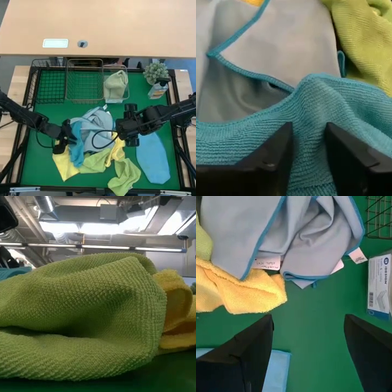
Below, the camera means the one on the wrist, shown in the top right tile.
Q1. Tell me whether the teal towel at pixel (341, 117) is closer to the camera than the spot at (283, 140).
A1. no

Q2. Can you tell how far the spot at (239, 128) is from the camera in inches?
A2. 4.0 inches

Q3. How far into the scene is the spot at (202, 161), counting from the camera in inches?
A3. 3.5 inches

Q4. Estimate depth: the spot at (230, 163). Give it in inches.
A4. 3.6 inches

Q5. Check which of the spot at (344, 39) and the spot at (204, 141) is farther from the camera.
A5. the spot at (344, 39)

Q6. Tell me the distance between the camera and the spot at (377, 152). Give it in inches.
A6. 2.7 inches

